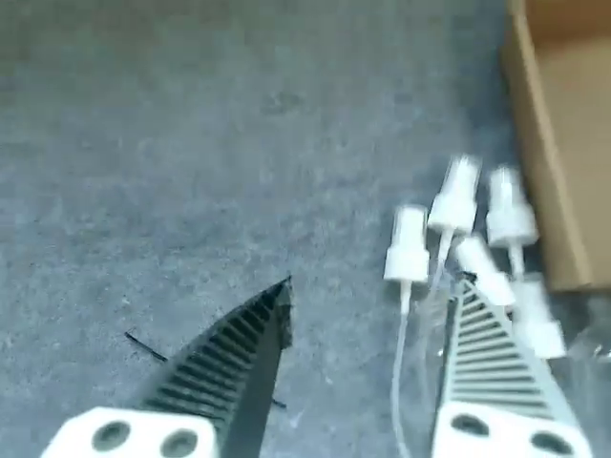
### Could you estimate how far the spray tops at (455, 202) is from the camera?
22.7 cm

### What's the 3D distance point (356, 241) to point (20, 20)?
32.8 cm

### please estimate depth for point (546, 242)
21.5 cm

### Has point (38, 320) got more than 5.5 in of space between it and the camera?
Yes

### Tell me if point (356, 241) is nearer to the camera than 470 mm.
Yes

